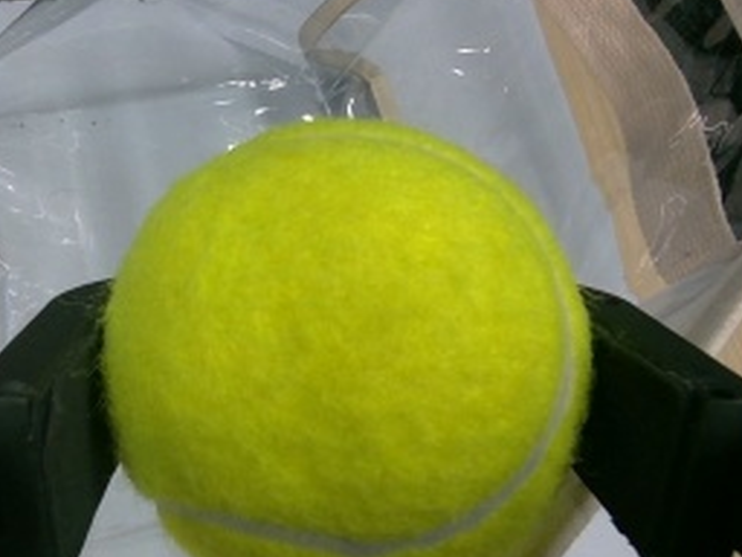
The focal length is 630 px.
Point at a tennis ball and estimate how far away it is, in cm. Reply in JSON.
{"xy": [346, 349], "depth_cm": 6.9}
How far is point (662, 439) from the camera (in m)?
0.07
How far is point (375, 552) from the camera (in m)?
0.07
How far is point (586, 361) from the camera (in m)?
0.08
